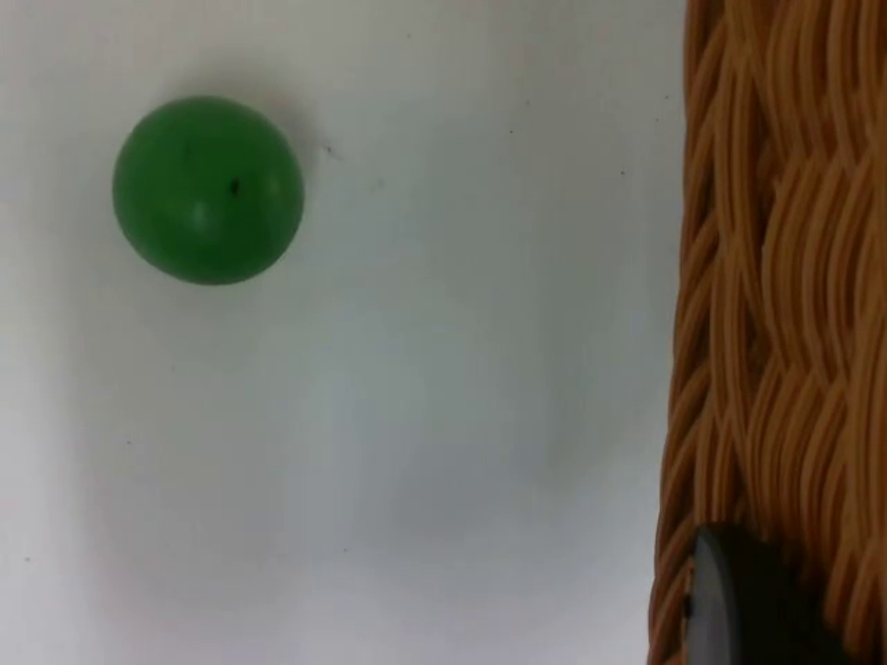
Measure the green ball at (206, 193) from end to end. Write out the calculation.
Actual span ≈ 4.3 cm
Edges: (167, 273), (249, 108)
Apparent span = √((249 − 167)² + (273 − 108)²) = 184 px
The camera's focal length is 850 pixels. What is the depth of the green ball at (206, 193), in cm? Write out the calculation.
Depth = focal length × actual span / apparent span = 850 × 4.3 / 184 = 19.9 cm
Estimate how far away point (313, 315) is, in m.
0.246
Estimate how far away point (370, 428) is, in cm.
26.2
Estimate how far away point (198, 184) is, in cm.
19.0
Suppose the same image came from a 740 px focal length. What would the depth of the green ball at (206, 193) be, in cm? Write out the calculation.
Depth = focal length × actual span / apparent span = 740 × 4.3 / 184 = 17.3 cm
